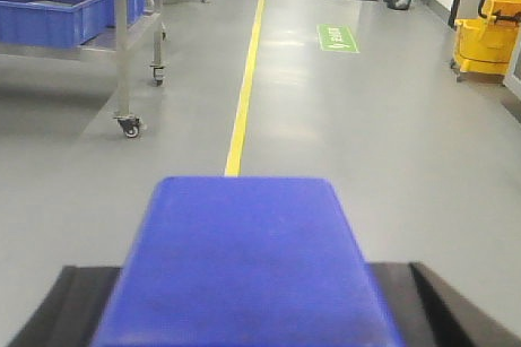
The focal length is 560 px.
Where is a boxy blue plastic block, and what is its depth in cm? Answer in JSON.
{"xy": [246, 327], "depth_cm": 7.6}
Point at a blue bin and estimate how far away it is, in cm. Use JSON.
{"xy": [43, 15], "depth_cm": 213.2}
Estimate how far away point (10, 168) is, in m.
2.153
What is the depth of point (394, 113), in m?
3.033
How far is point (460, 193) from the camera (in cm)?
226.3
